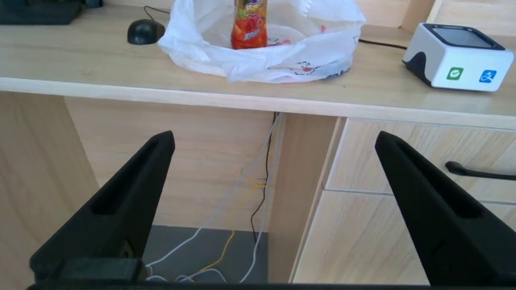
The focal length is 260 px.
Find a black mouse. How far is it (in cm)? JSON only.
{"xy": [146, 31], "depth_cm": 45.4}
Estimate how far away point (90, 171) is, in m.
1.011
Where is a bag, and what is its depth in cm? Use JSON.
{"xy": [314, 26], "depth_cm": 49.2}
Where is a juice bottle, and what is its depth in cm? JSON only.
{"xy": [250, 28], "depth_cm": 42.7}
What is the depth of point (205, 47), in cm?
28.9
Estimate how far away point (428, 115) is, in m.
0.333
